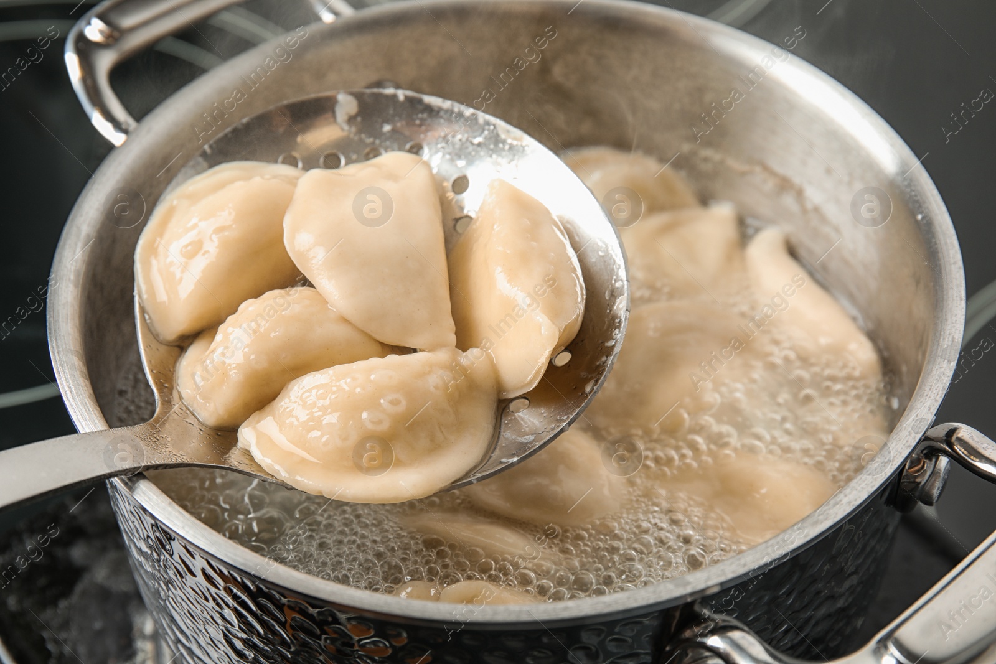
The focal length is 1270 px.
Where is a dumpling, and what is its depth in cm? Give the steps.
Location: (380, 426)
Opposite edges: (240, 446), (495, 404)
Apparent span = sqrt((495 - 240)**2 + (446 - 404)**2) = 258 px
Actual span ~ 6.2 cm
Distance = focal length * actual span / apparent span = 1270 * 6.2 / 258 = 30.5 cm
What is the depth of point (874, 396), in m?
0.384
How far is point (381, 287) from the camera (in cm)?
31.8
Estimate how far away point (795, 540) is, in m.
0.270
